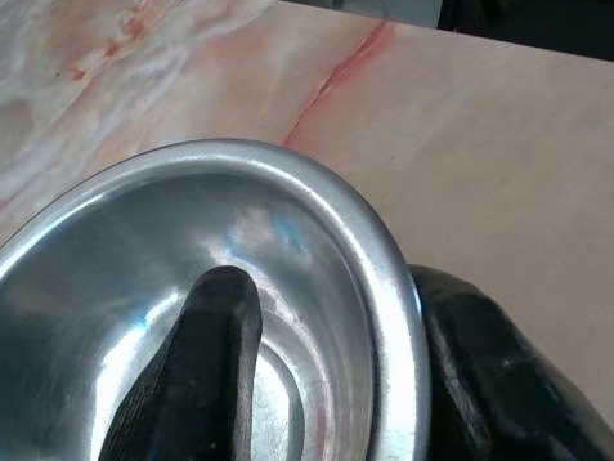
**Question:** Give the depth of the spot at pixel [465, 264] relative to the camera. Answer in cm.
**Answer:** 13.0 cm

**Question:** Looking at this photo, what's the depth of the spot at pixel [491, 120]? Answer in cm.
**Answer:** 15.5 cm

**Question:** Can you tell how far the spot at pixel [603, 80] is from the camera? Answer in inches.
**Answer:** 5.9 in

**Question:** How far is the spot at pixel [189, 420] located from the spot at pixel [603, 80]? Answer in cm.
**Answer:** 14.4 cm

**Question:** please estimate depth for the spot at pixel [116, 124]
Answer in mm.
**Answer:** 237 mm

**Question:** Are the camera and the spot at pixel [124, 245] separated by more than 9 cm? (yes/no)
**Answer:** Yes

